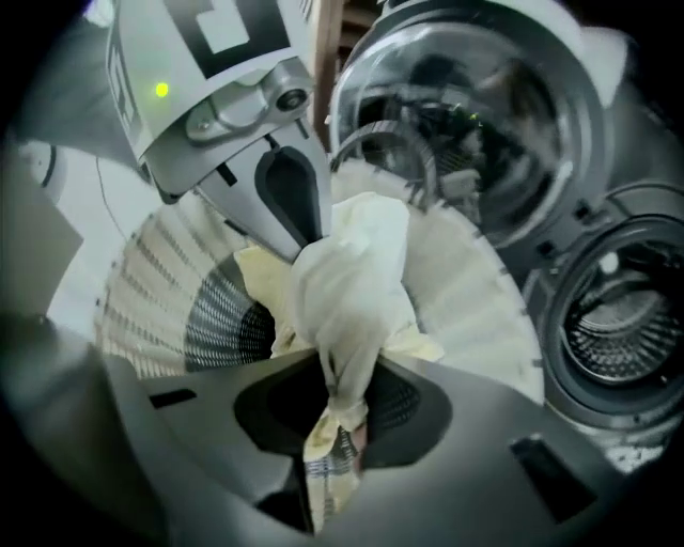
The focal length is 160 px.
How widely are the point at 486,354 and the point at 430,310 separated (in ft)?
0.313

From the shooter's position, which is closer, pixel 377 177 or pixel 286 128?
pixel 286 128

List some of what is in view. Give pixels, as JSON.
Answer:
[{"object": "cream garment", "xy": [352, 279]}]

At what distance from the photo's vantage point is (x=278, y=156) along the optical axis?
0.090m

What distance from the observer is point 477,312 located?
13.0 centimetres

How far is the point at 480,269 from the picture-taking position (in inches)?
4.97

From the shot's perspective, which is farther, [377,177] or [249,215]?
[377,177]

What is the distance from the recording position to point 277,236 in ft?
0.338

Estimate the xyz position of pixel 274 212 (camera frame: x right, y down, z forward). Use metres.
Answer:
(-0.047, -0.037, 0.097)

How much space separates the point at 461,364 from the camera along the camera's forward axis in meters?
0.138

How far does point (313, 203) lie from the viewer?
121 millimetres

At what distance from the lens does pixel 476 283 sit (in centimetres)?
13.2

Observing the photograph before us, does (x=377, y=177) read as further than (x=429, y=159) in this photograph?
Yes

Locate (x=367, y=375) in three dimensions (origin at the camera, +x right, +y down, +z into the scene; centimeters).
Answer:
(1.2, 5.9, 7.8)

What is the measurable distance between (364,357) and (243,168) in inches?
5.04

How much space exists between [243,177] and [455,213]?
174 mm

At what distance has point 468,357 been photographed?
130 millimetres

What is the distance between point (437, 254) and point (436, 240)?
1.6 cm
